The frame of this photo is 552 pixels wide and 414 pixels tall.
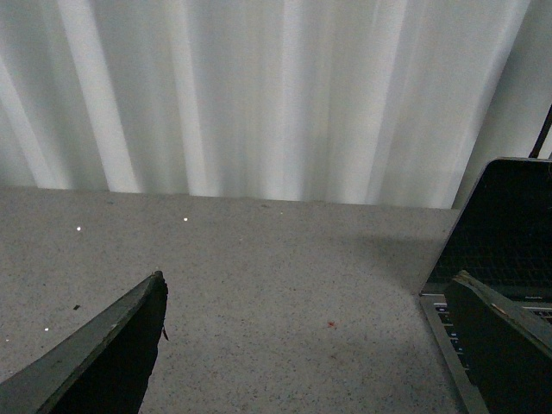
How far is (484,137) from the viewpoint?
23.62 inches

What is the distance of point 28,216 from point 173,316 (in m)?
0.357

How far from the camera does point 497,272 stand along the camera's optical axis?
409mm

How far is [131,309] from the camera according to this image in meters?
0.079

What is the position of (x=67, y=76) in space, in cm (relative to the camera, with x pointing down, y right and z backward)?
(-21.9, -33.5, -55.0)

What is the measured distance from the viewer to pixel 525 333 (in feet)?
0.243

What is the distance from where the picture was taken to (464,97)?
54.2 centimetres

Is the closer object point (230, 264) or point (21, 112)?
point (230, 264)

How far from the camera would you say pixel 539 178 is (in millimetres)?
325

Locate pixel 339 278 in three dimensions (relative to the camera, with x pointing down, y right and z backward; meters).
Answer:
(0.090, 0.087, -0.467)

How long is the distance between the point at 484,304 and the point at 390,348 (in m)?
0.322

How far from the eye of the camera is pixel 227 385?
1.070 ft

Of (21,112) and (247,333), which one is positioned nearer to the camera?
(247,333)

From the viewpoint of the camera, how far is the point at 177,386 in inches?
12.73

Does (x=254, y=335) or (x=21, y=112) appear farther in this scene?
(x=21, y=112)

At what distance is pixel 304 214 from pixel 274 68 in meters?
0.245

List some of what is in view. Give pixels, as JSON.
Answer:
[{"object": "laptop", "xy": [509, 233]}]

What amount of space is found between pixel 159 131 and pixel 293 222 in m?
0.282
